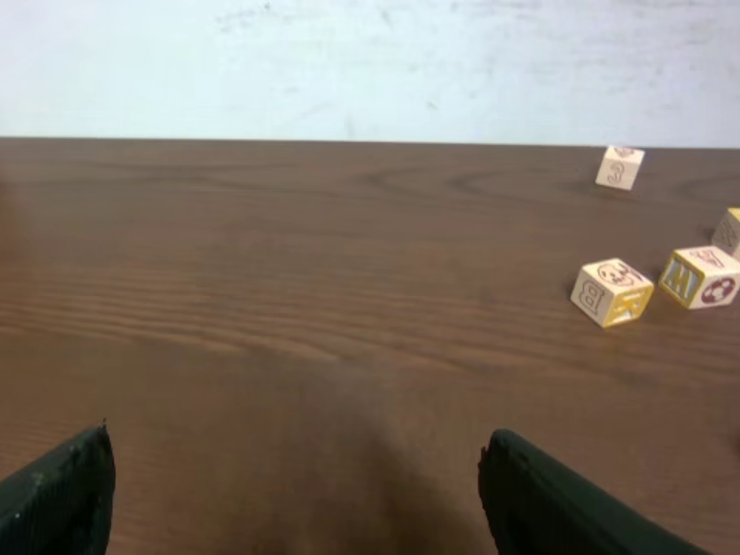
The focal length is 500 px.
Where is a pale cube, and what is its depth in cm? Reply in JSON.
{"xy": [703, 276], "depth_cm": 31.5}
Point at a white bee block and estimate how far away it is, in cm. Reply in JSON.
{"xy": [622, 159], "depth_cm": 45.0}
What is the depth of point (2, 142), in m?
0.65
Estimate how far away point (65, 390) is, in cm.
30.3
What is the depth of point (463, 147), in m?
0.56
